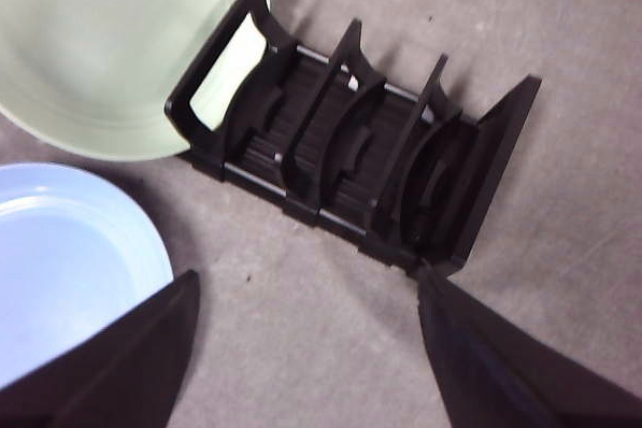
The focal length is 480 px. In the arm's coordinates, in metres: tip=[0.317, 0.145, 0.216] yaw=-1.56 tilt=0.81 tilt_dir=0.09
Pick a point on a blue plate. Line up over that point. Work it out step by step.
Blue plate: pixel (46, 266)
Where the gripper would land: (328, 349)
Gap right in the picture: about -0.179 m
Gap up in the picture: about 0.048 m
Picture right, in the arm's axes = (cos(yaw), sin(yaw)) = (cos(-1.56), sin(-1.56)) = (0.011, -1.000)
Picture up, in the arm's axes = (-sin(yaw), cos(yaw)) = (1.000, 0.011)
Move = gap right * picture right + gap up * picture up = -0.179 * (0.011, -1.000) + 0.048 * (1.000, 0.011) = (0.046, 0.180) m
Goal = tip + move = (0.317, 0.145) + (0.046, 0.180) = (0.363, 0.325) m
Length of the move = sqrt(0.046^2 + 0.180^2) = 0.186 m
Lined up before moving (within 0.02 m)? 0.186 >= 0.02, so no
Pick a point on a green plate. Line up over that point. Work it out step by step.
Green plate: pixel (95, 20)
Where the gripper would land: (328, 349)
Gap right in the picture: about -0.132 m
Gap up in the picture: about 0.171 m
Picture right, in the arm's axes = (cos(yaw), sin(yaw)) = (cos(-1.56), sin(-1.56)) = (0.011, -1.000)
Picture up, in the arm's axes = (-sin(yaw), cos(yaw)) = (1.000, 0.011)
Move = gap right * picture right + gap up * picture up = -0.132 * (0.011, -1.000) + 0.171 * (1.000, 0.011) = (0.170, 0.134) m
Goal = tip + move = (0.317, 0.145) + (0.170, 0.134) = (0.487, 0.279) m
Length of the move = sqrt(0.170^2 + 0.134^2) = 0.216 m
Lined up before moving (within 0.02 m)? 0.216 >= 0.02, so no
